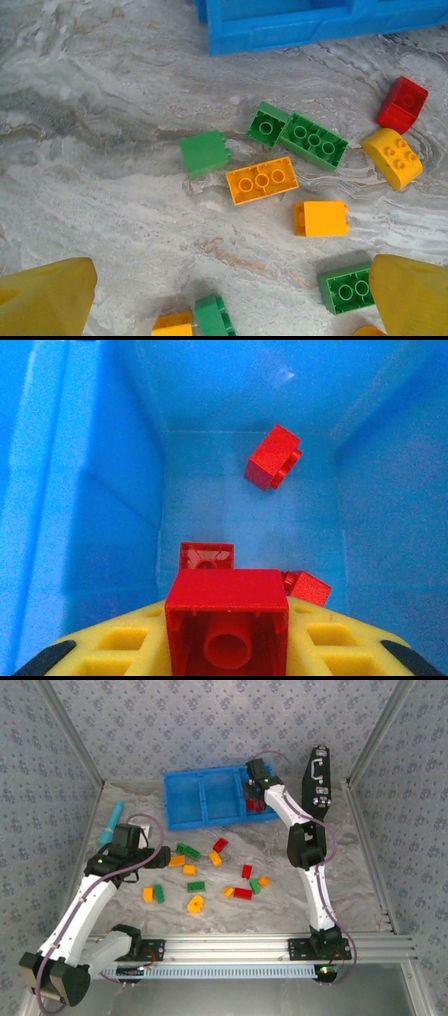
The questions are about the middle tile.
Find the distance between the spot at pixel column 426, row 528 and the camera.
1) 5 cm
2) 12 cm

2) 12 cm

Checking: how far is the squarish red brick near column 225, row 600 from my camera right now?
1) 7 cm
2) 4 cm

1) 7 cm

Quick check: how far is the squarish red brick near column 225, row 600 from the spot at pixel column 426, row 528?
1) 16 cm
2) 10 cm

2) 10 cm

